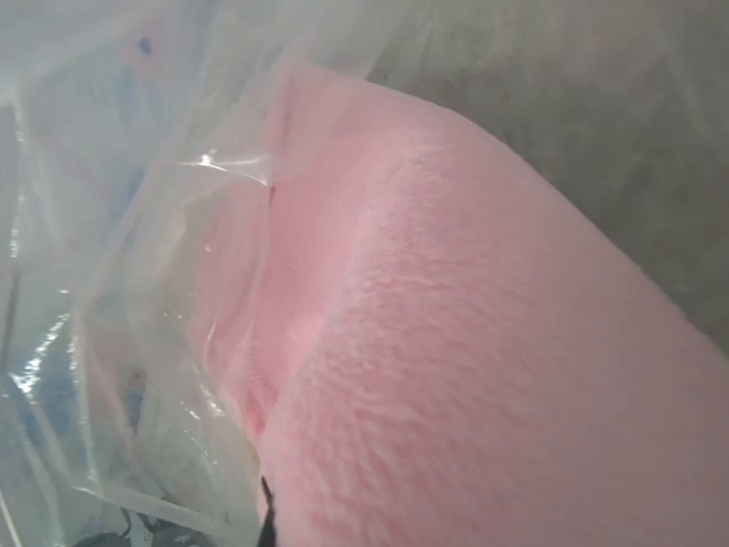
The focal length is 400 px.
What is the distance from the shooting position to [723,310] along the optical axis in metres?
0.20

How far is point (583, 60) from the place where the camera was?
0.858ft

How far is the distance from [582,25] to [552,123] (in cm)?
5.9

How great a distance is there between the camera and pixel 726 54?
0.22m

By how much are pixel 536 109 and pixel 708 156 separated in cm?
9.2

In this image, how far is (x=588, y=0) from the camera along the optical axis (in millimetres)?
266

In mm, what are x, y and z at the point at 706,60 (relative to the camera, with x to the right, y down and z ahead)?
(170, -100, 224)

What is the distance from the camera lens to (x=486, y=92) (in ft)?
0.98

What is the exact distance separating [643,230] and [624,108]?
6.6cm

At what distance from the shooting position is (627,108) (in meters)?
0.24

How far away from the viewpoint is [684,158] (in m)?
0.22

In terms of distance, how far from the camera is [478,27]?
313 mm

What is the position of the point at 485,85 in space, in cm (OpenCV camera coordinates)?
(8.4, -12.6, 30.0)

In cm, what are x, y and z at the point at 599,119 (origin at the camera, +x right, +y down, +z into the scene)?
(13.3, -8.3, 25.0)

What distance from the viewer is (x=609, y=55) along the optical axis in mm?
253

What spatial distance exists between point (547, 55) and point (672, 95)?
77mm

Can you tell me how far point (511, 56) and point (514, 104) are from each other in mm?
35
